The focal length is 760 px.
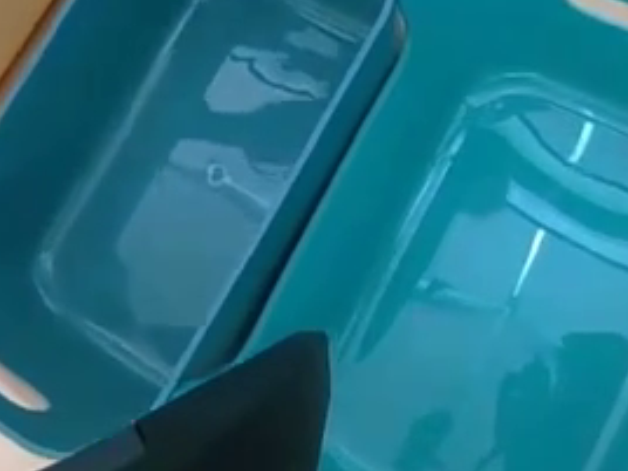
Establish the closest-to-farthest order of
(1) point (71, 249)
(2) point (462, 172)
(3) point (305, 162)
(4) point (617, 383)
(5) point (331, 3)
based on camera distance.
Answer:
(3) point (305, 162)
(4) point (617, 383)
(2) point (462, 172)
(5) point (331, 3)
(1) point (71, 249)

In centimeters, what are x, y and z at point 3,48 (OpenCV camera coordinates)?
(-13.9, -8.6, 38.3)

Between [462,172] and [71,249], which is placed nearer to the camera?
[462,172]

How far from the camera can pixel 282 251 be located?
26.2 cm

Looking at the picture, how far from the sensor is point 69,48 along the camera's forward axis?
334 mm

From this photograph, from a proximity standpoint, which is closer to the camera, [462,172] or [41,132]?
[462,172]

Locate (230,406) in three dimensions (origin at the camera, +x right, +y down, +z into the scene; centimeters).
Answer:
(-0.8, 1.7, 8.1)

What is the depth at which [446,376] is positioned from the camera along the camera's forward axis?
290 millimetres

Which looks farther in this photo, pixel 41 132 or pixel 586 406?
pixel 41 132

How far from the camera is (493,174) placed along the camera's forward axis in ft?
0.974

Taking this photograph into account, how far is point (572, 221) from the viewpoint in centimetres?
28.2

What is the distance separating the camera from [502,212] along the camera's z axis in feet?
0.962

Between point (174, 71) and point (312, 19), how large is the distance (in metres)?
0.069

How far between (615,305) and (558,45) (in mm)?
100

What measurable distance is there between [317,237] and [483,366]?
0.267 ft

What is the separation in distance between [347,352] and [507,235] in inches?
3.10

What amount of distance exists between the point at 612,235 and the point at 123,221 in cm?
21.1

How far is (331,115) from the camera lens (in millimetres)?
243

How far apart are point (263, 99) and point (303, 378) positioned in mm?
261

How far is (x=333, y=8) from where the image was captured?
0.333 metres

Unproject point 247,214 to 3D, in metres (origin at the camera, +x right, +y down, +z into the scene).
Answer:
(-0.026, -0.009, 0.336)

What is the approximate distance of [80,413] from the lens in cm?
29.3

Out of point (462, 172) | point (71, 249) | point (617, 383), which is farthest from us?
point (71, 249)
